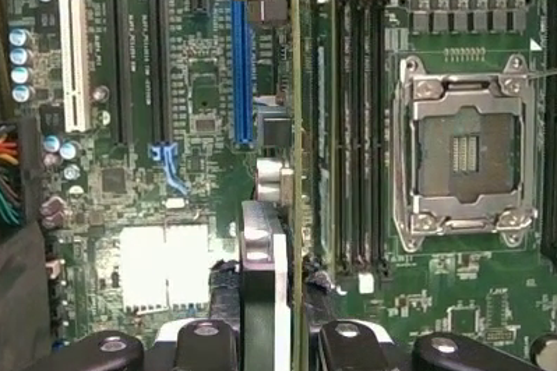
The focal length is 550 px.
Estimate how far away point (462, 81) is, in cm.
28.0
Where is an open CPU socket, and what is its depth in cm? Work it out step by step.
Pixel: (465, 147)
Edge pixels: (464, 74), (464, 233)
Apparent size = 233 - 74 = 159 px
Real size ~ 8.3 cm
Distance = focal length * real size / apparent size = 550 * 8.3 / 159 = 28.7 cm
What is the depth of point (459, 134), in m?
0.284
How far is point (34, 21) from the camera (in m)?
0.270
